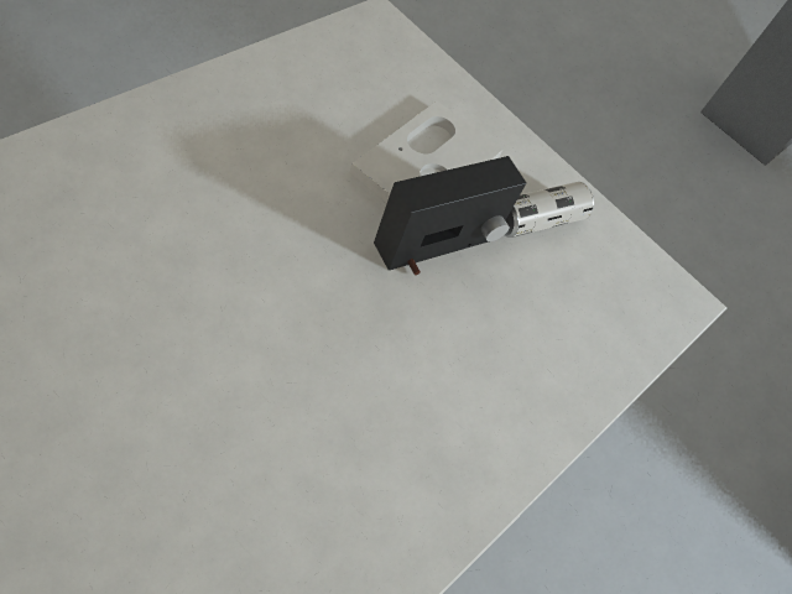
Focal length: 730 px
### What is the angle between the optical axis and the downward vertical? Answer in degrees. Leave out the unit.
35

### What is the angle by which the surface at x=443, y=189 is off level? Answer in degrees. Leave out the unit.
0

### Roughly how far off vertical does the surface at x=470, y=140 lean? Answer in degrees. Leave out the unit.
90

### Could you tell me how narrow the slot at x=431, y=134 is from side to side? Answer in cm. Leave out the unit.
4

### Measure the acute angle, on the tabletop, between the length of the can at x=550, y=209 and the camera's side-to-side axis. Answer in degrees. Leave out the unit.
25

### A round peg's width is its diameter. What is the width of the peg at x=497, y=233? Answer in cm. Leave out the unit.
3

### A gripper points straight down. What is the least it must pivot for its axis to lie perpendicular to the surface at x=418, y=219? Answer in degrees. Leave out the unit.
90

